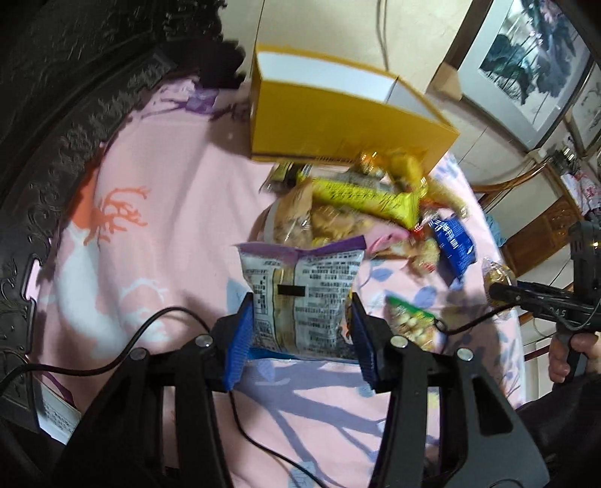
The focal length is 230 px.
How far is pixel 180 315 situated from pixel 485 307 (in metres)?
0.408

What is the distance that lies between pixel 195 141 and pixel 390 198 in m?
0.279

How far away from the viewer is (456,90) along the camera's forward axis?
418 millimetres

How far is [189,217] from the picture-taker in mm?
233

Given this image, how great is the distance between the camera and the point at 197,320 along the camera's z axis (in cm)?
18.2

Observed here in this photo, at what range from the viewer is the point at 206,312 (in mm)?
188

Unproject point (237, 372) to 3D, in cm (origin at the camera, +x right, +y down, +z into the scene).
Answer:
(-2.3, 4.8, 7.1)

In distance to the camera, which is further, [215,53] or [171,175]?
[215,53]

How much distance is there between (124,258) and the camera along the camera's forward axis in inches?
6.90

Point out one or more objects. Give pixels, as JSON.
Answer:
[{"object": "thin black cable", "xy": [124, 357]}]

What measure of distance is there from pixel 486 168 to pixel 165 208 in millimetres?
1110

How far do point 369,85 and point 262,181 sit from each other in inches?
14.15

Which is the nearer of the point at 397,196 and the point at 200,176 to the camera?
the point at 397,196

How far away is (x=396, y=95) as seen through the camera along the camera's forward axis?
1.361ft

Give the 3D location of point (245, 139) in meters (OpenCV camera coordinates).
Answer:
(-0.083, -0.150, 0.318)

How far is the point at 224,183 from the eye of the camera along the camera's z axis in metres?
0.268

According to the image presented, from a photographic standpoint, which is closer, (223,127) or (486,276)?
(486,276)

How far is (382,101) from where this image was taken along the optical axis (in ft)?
1.481
